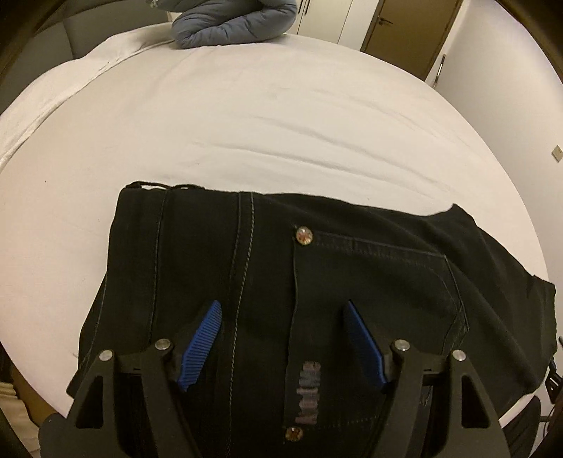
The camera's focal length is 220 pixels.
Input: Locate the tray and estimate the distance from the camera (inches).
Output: I can't see the tray here.
Input: Point to the white bed, then give the depth in inches.
Output: column 246, row 123, 9.7 inches
Input: Measure how far the surface at column 94, row 208 and the surface at column 432, row 256 are from each other.
Output: It comes to 12.7 inches.
